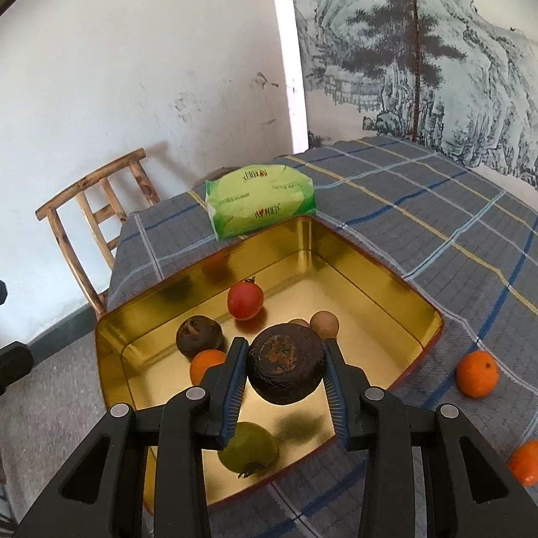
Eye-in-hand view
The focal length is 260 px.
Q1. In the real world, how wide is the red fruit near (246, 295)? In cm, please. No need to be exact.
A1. The red fruit near (246, 295): about 3 cm.

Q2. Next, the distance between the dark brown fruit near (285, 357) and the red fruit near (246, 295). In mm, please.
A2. Just about 118 mm.

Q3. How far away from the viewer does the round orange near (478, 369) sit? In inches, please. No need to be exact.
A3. 6 in, roughly.

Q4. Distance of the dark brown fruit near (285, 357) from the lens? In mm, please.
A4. 105 mm, roughly.

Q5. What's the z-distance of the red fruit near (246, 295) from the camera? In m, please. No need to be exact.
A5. The depth is 0.22 m.

